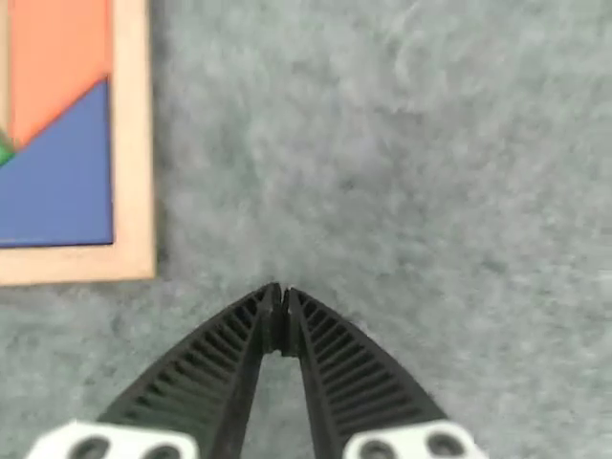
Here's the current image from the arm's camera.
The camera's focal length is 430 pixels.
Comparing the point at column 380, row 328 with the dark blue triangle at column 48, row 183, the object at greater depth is the point at column 380, row 328.
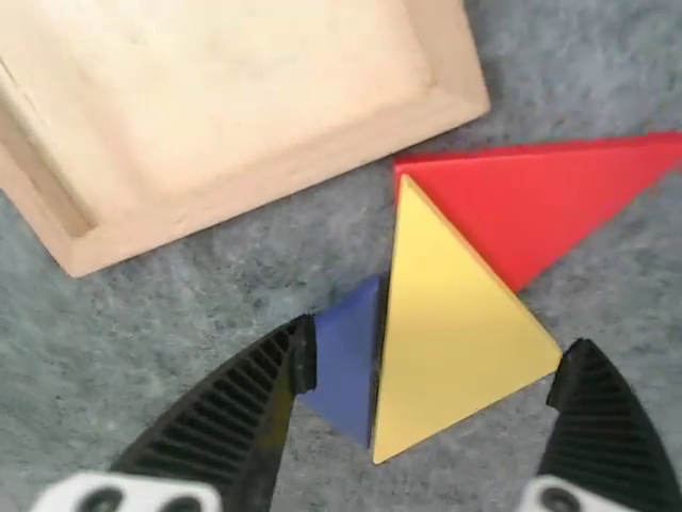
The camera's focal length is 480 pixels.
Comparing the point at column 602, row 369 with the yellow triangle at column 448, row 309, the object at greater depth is the yellow triangle at column 448, row 309.
